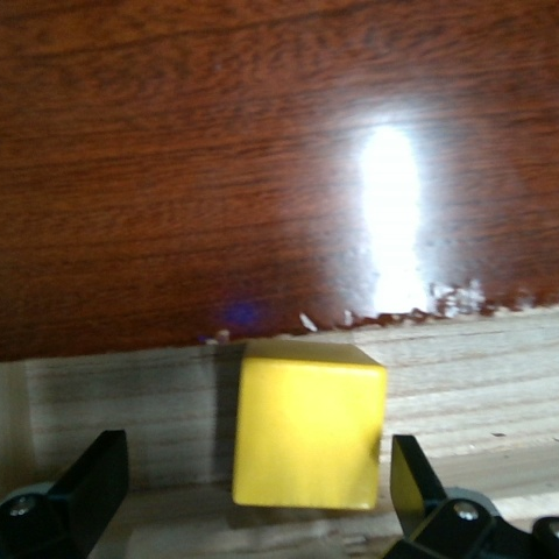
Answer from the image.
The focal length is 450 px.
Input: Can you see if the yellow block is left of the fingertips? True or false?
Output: False
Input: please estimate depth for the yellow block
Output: 6.0 inches
